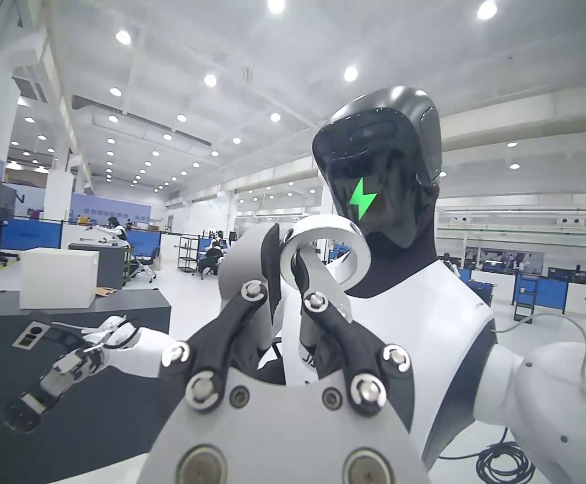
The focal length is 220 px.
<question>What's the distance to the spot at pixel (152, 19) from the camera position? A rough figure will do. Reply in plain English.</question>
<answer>The camera sees the spot at pixel (152, 19) at a depth of 330cm.</answer>
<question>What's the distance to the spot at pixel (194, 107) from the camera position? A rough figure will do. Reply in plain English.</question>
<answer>The camera sees the spot at pixel (194, 107) at a depth of 528cm.</answer>
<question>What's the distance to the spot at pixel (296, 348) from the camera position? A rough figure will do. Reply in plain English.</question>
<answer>The camera sees the spot at pixel (296, 348) at a depth of 33cm.</answer>
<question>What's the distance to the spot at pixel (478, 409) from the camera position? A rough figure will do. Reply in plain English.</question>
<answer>The camera sees the spot at pixel (478, 409) at a depth of 22cm.</answer>
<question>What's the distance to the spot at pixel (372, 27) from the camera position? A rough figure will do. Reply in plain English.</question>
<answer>The camera sees the spot at pixel (372, 27) at a depth of 313cm.</answer>
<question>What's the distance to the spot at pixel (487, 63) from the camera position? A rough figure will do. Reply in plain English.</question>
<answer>The camera sees the spot at pixel (487, 63) at a depth of 329cm.</answer>
